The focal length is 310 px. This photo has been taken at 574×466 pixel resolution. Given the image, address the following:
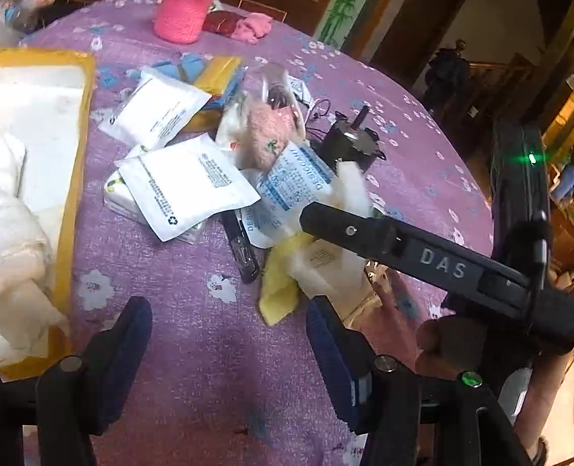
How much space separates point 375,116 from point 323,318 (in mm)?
497

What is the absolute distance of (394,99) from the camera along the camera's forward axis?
0.679m

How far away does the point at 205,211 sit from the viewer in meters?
0.192

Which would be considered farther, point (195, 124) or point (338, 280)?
point (195, 124)

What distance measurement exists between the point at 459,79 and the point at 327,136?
10.511 ft

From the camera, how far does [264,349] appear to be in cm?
17.6

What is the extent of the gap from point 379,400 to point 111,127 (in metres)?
0.255

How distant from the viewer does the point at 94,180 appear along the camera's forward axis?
0.187 m

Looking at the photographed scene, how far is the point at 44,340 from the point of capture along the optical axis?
9.5 cm

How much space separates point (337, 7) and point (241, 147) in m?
1.305

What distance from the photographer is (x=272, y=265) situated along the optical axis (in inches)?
7.99

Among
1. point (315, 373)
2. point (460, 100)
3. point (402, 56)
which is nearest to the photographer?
point (315, 373)

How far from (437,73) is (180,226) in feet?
11.380

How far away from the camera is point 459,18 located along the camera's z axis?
9.407 feet

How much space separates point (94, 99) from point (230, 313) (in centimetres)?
23.1

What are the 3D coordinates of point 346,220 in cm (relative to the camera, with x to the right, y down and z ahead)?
(3.0, -0.6, 15.5)

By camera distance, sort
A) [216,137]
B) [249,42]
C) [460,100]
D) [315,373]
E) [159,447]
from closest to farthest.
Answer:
[159,447], [315,373], [216,137], [249,42], [460,100]

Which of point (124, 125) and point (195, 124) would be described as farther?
point (195, 124)

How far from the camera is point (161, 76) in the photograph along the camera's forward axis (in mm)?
237

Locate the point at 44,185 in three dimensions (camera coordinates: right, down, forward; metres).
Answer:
(-0.161, -0.031, 0.162)

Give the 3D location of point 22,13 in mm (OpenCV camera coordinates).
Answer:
(-812, -723, 543)

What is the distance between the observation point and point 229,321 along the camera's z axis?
6.97 inches

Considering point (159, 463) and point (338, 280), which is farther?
point (338, 280)
